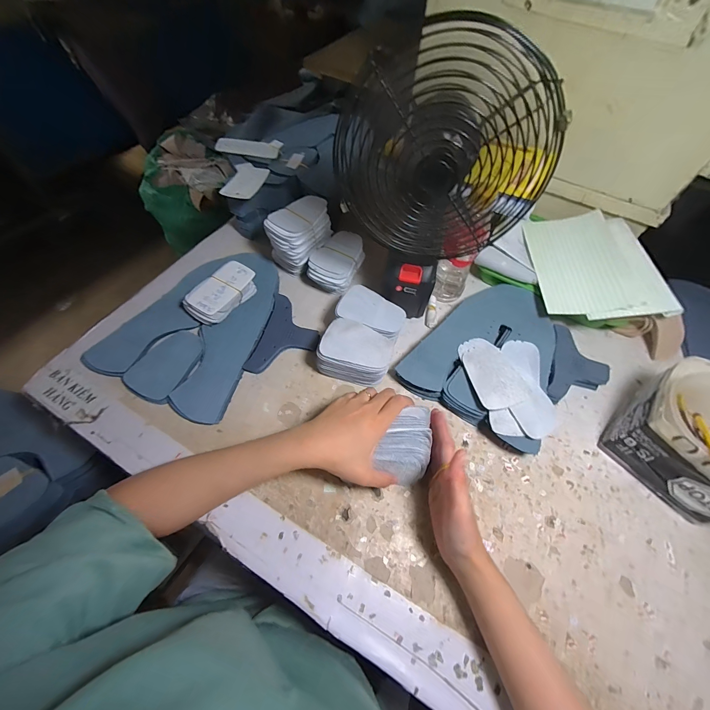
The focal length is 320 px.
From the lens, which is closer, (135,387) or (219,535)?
(219,535)

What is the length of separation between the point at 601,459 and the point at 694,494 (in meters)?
0.085

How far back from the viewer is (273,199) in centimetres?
53.9

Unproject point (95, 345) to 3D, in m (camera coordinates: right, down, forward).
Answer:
(-0.377, -0.015, 0.462)

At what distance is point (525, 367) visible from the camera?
423 mm

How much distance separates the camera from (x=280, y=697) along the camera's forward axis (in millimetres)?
224

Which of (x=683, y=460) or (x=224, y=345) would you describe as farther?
(x=224, y=345)

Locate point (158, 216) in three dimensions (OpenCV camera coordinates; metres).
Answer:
(-0.639, -0.451, 1.032)

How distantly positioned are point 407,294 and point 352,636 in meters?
0.412

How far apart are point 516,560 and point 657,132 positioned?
0.601 metres

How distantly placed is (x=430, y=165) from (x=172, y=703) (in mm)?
437

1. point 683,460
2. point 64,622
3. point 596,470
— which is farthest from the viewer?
point 596,470

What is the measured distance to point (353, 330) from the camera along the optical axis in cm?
43.0

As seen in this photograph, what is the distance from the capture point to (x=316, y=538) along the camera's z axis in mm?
355

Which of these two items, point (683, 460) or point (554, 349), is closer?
point (683, 460)

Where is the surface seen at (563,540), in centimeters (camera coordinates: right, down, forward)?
(24.1, 21.5, 36.6)

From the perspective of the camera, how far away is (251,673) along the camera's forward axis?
23.0cm

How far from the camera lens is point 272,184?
0.525 m

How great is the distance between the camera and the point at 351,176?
329 mm

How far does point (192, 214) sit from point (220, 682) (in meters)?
1.162

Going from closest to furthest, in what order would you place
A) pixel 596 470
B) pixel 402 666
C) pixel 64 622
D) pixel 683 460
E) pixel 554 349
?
1. pixel 64 622
2. pixel 402 666
3. pixel 683 460
4. pixel 596 470
5. pixel 554 349

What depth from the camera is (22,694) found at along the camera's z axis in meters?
0.161

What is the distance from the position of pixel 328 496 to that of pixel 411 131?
388 millimetres
